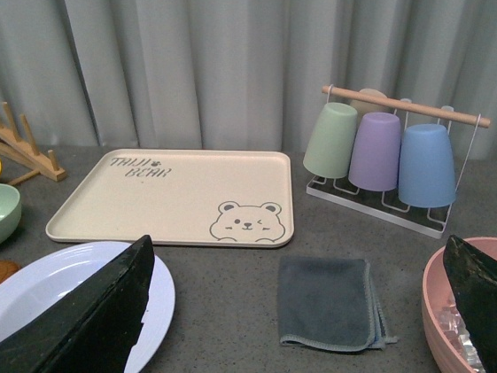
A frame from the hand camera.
- I'm about to grab the grey cloth. How wide is it? Measure in m. Number only.
= 0.123
- Depth to the grey cloth, please. Measure in m. Number only.
= 0.416
- How much distance separates the camera from the plate @ (200, 198)? Measure in m. Number only.
= 0.629
